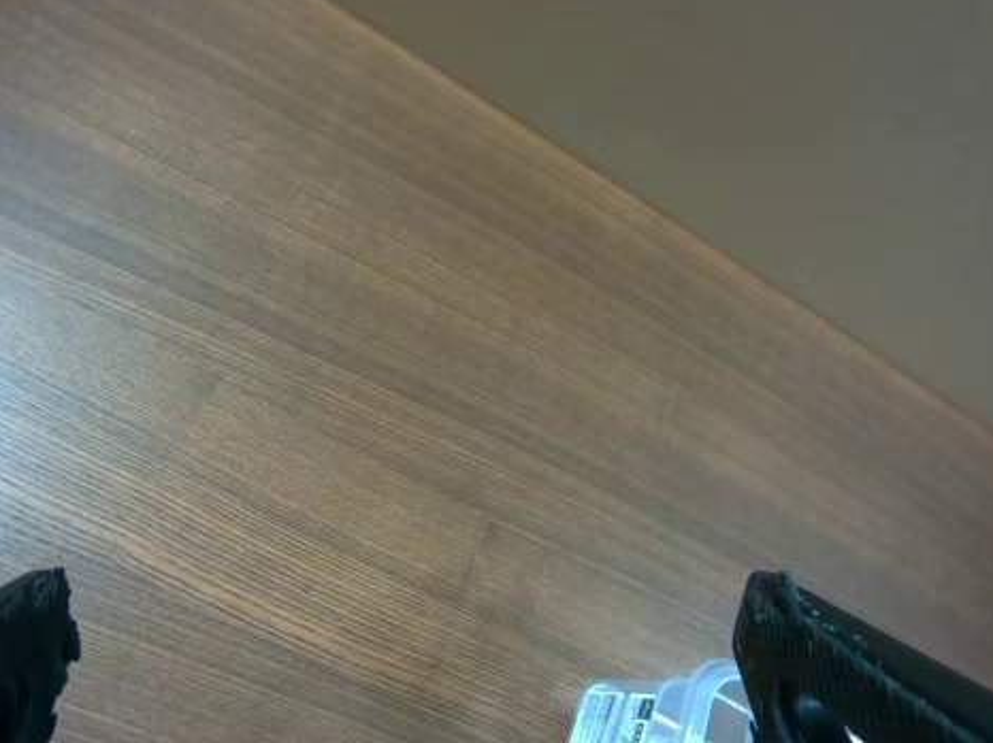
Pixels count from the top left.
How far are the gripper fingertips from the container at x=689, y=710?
I estimate 24.0cm.
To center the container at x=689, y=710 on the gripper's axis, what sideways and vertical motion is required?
It's 11.4cm to the right and 17.7cm down in the gripper's frame.
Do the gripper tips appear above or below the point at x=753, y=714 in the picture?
In the picture, the gripper tips are above the point at x=753, y=714.
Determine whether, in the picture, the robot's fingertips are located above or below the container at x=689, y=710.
The robot's fingertips appear above the container at x=689, y=710 in the picture.
